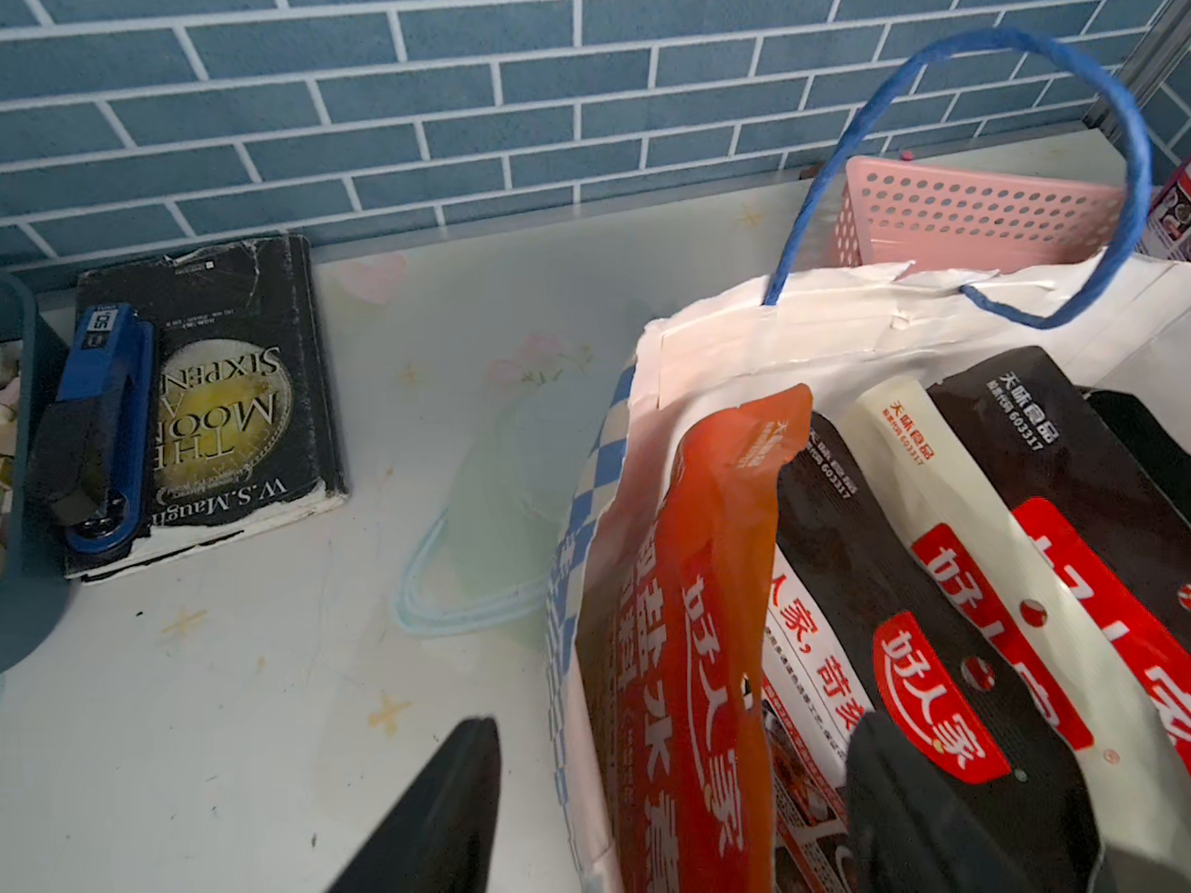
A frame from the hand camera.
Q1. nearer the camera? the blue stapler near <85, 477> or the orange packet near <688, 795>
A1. Going with the orange packet.

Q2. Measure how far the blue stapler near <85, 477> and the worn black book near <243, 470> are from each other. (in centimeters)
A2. Approximately 7.7 centimeters.

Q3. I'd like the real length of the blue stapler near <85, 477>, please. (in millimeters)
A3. It's about 147 millimeters long.

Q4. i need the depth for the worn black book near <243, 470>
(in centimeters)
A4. The worn black book near <243, 470> sits about 41.1 centimeters away.

